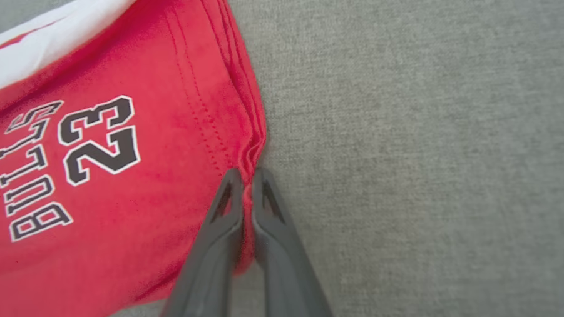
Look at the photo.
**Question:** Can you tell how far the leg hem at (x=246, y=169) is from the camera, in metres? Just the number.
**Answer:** 0.099

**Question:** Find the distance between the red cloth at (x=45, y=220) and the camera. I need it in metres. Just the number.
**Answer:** 0.104

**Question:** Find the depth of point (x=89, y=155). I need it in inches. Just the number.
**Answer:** 4.2

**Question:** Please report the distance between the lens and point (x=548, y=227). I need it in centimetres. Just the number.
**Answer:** 8.7

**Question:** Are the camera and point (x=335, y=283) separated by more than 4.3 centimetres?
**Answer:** Yes

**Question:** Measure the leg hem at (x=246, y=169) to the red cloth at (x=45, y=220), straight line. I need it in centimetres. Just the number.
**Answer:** 7.7

